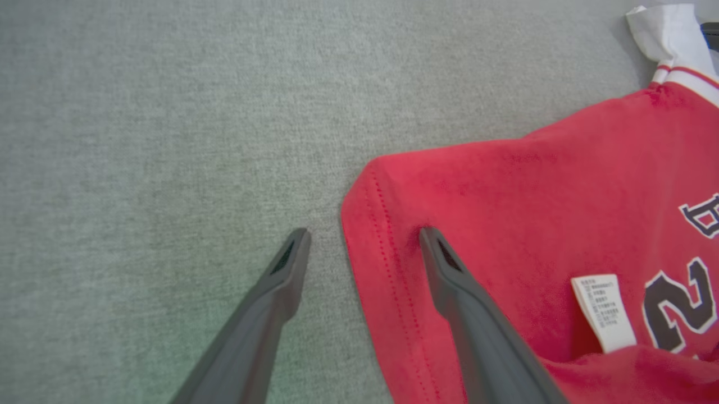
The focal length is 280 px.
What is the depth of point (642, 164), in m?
0.155
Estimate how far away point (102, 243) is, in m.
0.089
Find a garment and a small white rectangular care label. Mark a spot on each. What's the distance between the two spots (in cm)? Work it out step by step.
Garment: pixel (582, 200), depth ~ 13.8 cm
Small white rectangular care label: pixel (595, 288), depth ~ 11.7 cm
Gap across the image ~ 4.0 cm
Depth gap = 13.8 - 11.7 = 2.1 cm
Distance = sqrt(gap across the image**2 + depth gap**2) = sqrt(4.0**2 + 2.1**2) = 4.5 cm
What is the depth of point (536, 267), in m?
0.121
